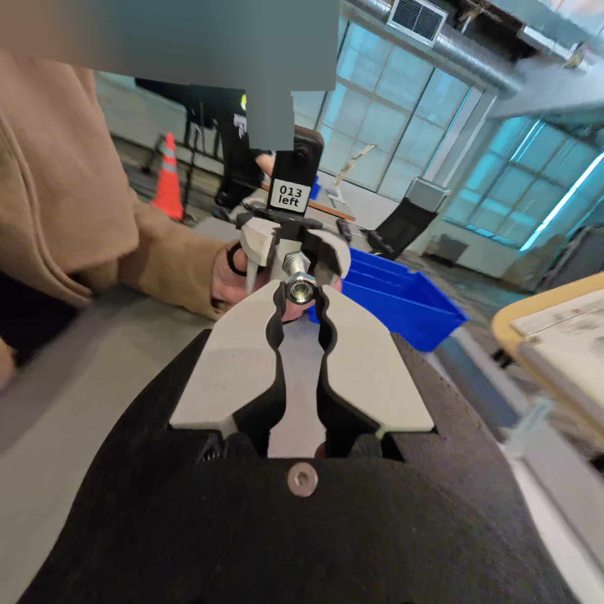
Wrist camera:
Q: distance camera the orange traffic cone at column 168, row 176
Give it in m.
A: 2.432 meters
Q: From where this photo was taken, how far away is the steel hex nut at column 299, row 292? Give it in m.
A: 0.140 meters
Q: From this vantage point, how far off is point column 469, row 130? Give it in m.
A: 4.264 meters
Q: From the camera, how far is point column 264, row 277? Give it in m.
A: 0.251 meters
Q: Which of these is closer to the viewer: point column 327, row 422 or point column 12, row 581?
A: point column 327, row 422
